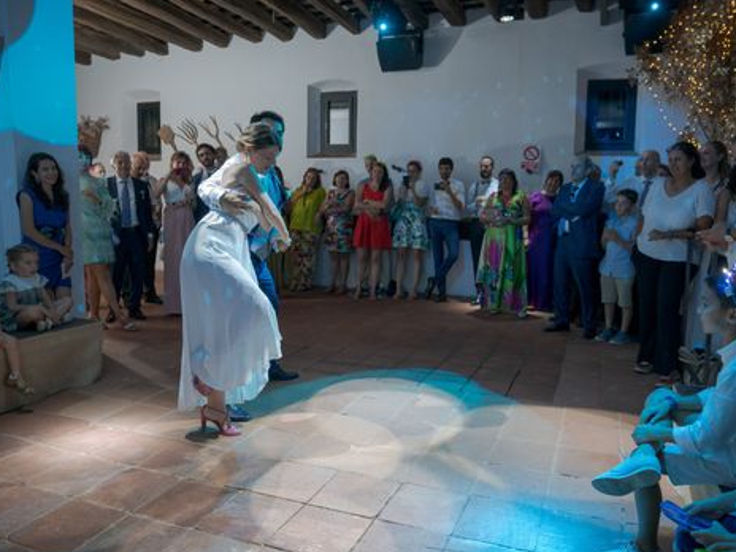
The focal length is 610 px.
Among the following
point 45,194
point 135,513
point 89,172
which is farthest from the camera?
point 89,172

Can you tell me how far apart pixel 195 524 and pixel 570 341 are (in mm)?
3718

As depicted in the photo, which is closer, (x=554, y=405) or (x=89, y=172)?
(x=554, y=405)

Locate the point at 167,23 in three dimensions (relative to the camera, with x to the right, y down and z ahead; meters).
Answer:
(-2.64, -3.35, 8.34)

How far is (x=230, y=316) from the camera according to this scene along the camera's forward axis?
9.82 ft

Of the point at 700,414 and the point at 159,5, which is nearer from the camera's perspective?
the point at 700,414

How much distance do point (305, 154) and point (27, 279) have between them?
17.0 ft

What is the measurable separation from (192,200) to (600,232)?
3943mm

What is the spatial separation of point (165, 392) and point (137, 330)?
5.93 ft

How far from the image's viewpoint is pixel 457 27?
7.51m

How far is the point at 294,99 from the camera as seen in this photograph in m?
8.62

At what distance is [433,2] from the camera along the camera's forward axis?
700 cm

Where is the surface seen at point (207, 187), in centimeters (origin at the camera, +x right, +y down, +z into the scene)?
(-79, -44, 310)

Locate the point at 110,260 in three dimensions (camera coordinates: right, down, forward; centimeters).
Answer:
(-225, -13, 555)

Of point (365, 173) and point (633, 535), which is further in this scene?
point (365, 173)

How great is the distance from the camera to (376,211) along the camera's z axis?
23.5ft

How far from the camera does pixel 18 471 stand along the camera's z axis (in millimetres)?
2805

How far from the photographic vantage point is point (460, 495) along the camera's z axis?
251 centimetres

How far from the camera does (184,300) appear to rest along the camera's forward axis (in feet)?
9.91

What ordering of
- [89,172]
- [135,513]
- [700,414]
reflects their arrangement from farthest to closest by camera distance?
[89,172], [135,513], [700,414]

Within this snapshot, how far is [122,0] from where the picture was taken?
712 centimetres

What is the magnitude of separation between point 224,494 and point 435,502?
34.4 inches

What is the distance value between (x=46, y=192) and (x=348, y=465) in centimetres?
285
